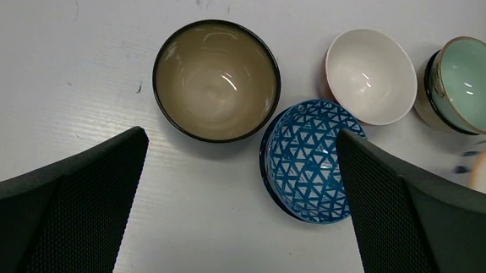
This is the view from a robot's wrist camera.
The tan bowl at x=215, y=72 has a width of one hundred twenty-two millimetres.
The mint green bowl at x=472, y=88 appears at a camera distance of four hundred twenty-three millimetres.
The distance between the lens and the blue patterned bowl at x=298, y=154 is three hundred sixty-three millimetres.
